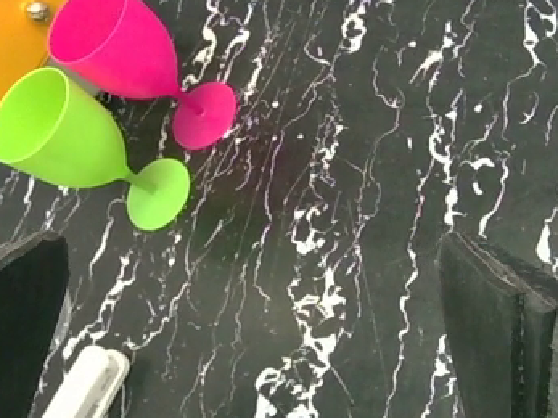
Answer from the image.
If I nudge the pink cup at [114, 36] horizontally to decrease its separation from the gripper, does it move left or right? right
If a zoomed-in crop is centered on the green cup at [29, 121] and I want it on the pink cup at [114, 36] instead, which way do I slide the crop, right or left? right
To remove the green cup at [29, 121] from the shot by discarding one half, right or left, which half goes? left
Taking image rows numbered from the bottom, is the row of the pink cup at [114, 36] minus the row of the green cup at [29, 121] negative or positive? positive
